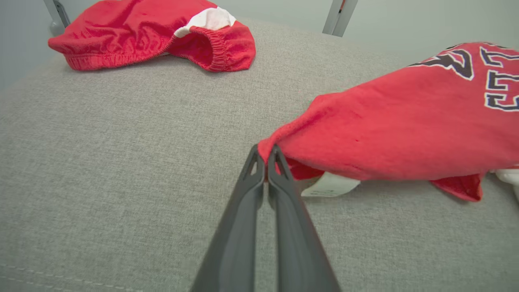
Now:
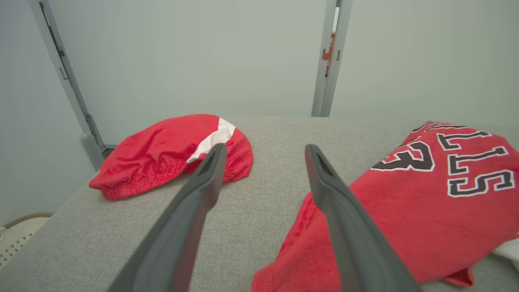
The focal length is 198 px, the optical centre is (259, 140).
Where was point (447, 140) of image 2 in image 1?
[489, 56]
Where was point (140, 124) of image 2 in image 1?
hidden
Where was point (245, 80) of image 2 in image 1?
out of view
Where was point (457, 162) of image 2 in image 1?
[496, 79]
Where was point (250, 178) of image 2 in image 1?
[250, 71]
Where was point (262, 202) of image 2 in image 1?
[264, 95]
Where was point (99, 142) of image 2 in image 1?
hidden
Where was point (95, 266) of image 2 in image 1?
[56, 132]
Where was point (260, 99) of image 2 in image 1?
[265, 12]
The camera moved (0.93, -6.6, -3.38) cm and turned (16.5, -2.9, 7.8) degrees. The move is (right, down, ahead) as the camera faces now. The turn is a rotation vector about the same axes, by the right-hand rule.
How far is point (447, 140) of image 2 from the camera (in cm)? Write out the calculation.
In image 1: (489, 56)
Lens distortion: too large to triangulate
Estimated depth ~ 24.1 cm
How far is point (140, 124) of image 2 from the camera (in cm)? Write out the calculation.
In image 1: hidden, so can't triangulate
Estimated depth ~ 84.7 cm
